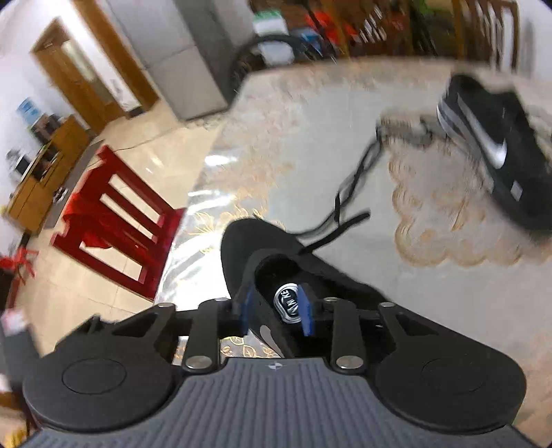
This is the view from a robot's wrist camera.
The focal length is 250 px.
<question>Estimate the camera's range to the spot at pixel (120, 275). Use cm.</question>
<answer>74.2 centimeters</answer>
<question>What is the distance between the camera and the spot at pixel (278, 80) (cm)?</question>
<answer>45.1 centimeters</answer>
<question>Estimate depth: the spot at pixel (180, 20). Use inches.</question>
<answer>49.6 inches</answer>
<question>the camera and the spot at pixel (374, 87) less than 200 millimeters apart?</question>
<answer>no</answer>
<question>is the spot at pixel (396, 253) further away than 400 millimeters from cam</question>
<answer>no</answer>
